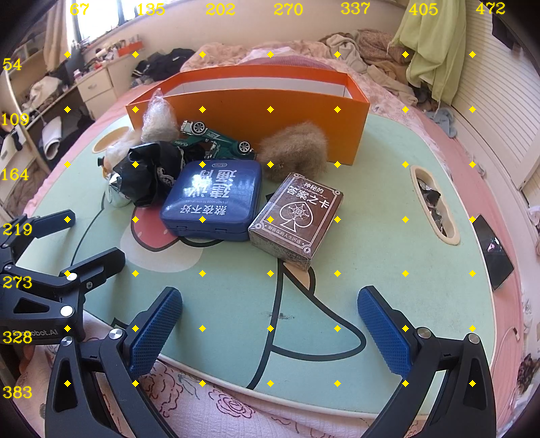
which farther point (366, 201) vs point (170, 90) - Point (170, 90).
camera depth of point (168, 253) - 13.7 centimeters.
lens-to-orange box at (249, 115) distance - 16.2 centimeters.
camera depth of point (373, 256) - 13.6 centimeters.
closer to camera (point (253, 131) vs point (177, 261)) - Point (177, 261).
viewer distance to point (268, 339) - 10.5 centimeters.
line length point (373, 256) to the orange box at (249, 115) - 15.2 centimeters.
